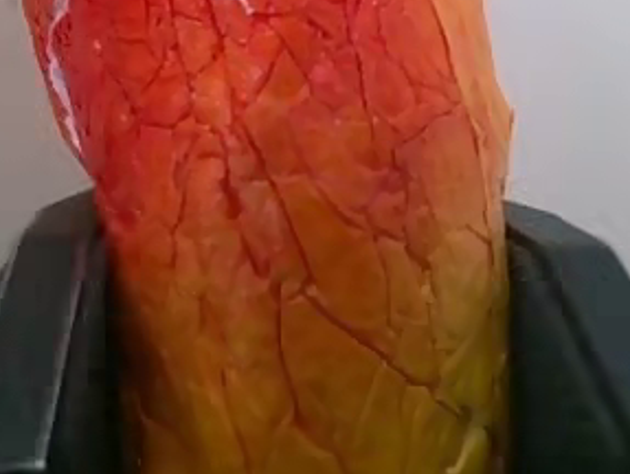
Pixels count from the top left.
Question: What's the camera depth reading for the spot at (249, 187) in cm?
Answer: 6.4

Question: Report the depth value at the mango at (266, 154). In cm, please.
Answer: 6.4

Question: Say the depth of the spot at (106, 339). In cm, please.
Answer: 6.9

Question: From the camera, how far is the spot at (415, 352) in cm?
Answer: 6.7

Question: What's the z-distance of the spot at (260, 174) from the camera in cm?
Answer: 6.4

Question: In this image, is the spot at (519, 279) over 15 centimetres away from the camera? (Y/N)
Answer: N

